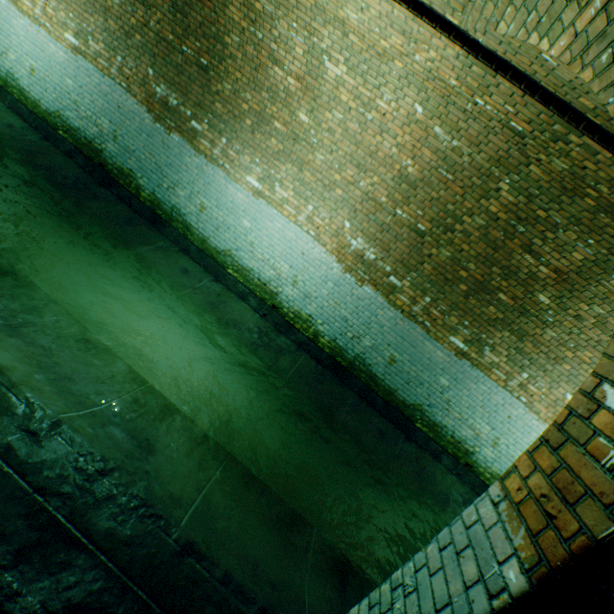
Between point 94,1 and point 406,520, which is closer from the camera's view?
point 406,520

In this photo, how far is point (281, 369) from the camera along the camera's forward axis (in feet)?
18.7

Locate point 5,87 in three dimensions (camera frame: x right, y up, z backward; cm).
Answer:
(-690, 501, -702)

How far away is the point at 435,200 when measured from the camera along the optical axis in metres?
4.96

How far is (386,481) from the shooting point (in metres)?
5.04

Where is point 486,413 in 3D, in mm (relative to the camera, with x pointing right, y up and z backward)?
(3436, -2043, -5863)

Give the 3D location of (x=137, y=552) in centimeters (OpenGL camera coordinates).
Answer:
(-109, -158, -197)

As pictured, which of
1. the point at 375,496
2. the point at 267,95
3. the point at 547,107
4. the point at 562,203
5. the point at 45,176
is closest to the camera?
the point at 547,107

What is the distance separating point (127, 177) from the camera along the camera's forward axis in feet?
22.0

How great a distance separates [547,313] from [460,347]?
1.44 meters

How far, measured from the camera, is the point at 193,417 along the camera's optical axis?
376cm

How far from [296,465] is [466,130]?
495 centimetres

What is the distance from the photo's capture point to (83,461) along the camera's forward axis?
2.19 m

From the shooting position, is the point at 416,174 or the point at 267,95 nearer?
the point at 416,174

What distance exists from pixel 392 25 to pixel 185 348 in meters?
4.75

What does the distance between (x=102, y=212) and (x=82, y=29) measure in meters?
3.85

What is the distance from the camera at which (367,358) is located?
244 inches

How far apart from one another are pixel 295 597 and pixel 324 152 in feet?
19.5

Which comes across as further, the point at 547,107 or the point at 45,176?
the point at 45,176

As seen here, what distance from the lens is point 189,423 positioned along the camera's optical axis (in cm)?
349

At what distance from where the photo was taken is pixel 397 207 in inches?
210

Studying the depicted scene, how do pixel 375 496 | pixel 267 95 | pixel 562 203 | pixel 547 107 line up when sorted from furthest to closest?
pixel 267 95
pixel 375 496
pixel 562 203
pixel 547 107

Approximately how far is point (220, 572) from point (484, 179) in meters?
5.25
